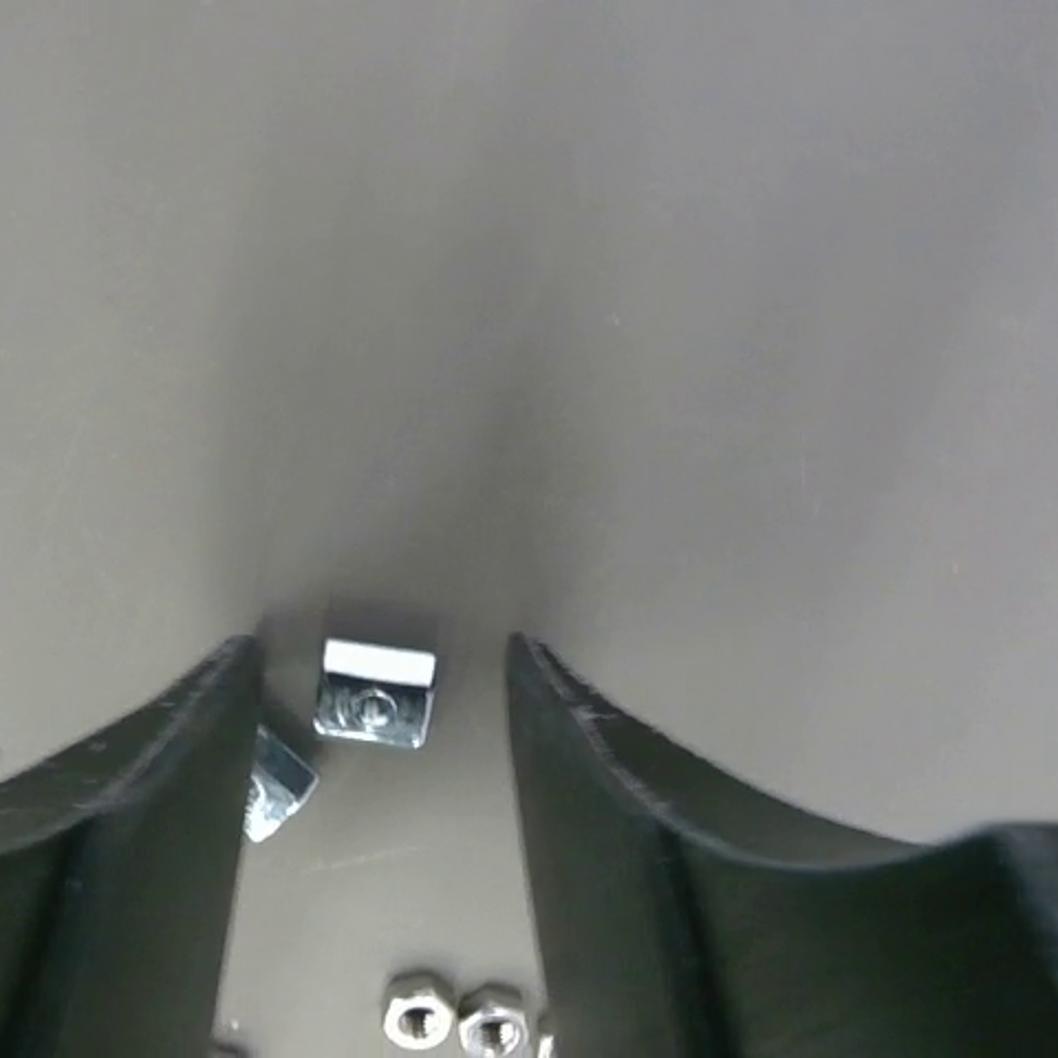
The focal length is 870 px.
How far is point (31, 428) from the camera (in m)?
0.139
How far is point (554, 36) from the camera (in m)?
0.124
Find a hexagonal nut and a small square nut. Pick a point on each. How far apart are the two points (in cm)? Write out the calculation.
Hexagonal nut: pixel (419, 1012), depth ≈ 17.7 cm
Small square nut: pixel (375, 688), depth ≈ 15.3 cm
Gap across the image ≈ 7.2 cm
Depth gap = 17.7 − 15.3 = 2.4 cm
Total distance = √(gap across the image² + depth gap²) = √(7.2² + 2.4²) = 7.6 cm
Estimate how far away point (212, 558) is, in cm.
14.6
